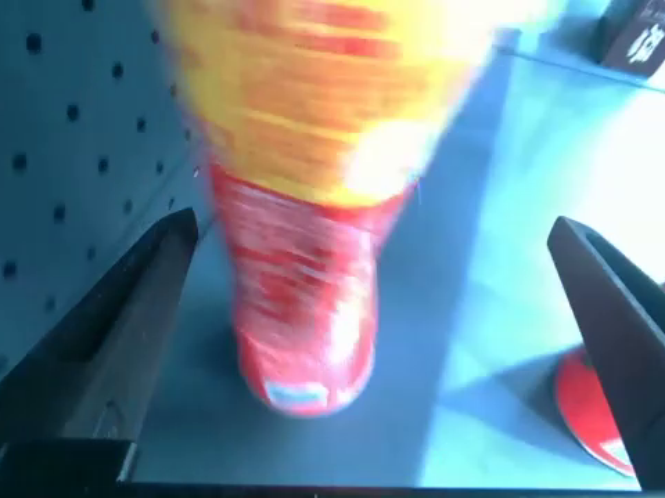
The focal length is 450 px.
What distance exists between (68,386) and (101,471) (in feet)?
0.060

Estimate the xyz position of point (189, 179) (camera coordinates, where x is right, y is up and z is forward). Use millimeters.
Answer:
(-71, 35, 227)

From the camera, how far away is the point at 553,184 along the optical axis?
0.314 metres

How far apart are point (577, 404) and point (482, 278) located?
0.083m

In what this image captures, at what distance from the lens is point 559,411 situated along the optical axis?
0.221 meters

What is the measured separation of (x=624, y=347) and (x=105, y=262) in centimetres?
17.9

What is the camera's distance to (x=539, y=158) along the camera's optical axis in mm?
329

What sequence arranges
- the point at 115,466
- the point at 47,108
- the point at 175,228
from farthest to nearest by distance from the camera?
the point at 47,108, the point at 175,228, the point at 115,466

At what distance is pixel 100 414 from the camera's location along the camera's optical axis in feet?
0.251

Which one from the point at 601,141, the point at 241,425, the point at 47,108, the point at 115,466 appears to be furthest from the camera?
the point at 601,141

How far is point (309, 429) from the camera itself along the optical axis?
20.9 cm

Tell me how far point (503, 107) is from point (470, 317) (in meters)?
0.197

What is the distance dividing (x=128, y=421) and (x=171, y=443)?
5.09 inches

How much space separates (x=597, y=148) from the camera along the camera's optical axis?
1.112 ft

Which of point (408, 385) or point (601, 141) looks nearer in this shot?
point (408, 385)

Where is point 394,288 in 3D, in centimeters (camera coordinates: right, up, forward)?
(3.5, -2.2, 25.7)

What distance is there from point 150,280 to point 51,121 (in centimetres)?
7.8

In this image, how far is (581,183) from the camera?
1.037 feet

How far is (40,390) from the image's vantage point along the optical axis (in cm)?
7.2

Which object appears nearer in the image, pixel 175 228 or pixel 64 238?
pixel 175 228

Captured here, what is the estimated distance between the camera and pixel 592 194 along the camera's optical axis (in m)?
0.310

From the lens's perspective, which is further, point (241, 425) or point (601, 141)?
point (601, 141)

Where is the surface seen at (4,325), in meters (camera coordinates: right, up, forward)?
(-0.105, -0.025, 0.146)
